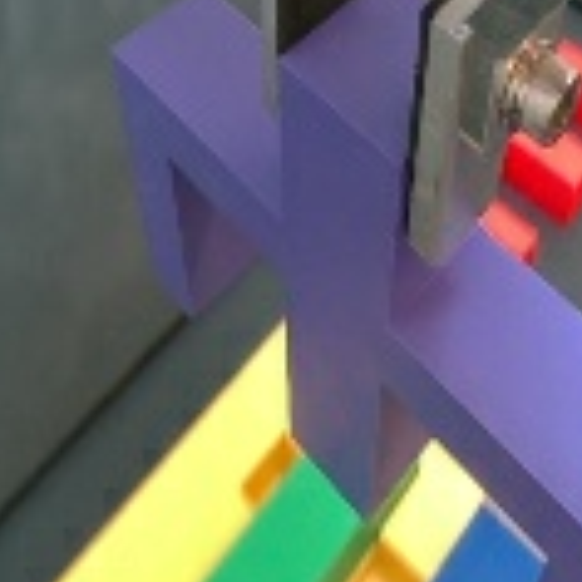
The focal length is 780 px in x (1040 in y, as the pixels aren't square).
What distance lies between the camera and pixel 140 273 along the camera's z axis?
1.544 feet

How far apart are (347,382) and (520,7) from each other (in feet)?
0.30

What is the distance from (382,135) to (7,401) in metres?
0.35

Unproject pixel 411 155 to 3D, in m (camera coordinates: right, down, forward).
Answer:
(0.022, -0.018, 0.137)

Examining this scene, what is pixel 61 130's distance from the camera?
447mm

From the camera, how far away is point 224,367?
478 millimetres

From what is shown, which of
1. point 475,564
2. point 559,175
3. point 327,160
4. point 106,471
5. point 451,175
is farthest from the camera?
point 559,175

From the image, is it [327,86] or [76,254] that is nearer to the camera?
[327,86]

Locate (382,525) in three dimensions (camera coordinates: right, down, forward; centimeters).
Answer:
(4.4, 8.5, 37.1)

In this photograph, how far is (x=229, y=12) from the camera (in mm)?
210

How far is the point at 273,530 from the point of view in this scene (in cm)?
33.5

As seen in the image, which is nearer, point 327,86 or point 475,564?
point 327,86

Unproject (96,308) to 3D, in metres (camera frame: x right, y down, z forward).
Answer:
(-0.113, 0.008, 0.457)

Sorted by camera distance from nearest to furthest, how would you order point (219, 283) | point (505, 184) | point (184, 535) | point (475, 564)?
point (219, 283), point (475, 564), point (184, 535), point (505, 184)

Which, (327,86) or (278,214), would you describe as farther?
(278,214)

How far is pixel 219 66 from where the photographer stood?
0.20m

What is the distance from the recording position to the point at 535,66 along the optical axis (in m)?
0.11

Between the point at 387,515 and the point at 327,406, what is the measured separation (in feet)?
0.59

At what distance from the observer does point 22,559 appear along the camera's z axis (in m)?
0.42

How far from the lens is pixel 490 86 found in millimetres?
112

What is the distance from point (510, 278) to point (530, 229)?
1.083 ft

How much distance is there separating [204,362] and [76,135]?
4.96 inches

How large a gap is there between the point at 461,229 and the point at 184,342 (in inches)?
14.34
